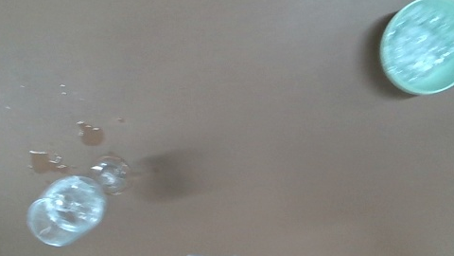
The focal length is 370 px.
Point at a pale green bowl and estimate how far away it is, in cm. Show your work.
Position in the image: (453, 69)
Edge pixels: (410, 3), (452, 86)
Size in pixels = √((452 − 410)² + (86 − 3)²) = 93 px
Physical size ≈ 13.3 cm
Depth = focal length × physical size ÷ size in pixels = 370 × 13.3 ÷ 93 = 52.9 cm
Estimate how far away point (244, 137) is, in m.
0.60
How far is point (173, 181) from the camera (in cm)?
62.6
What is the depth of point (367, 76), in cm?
57.5
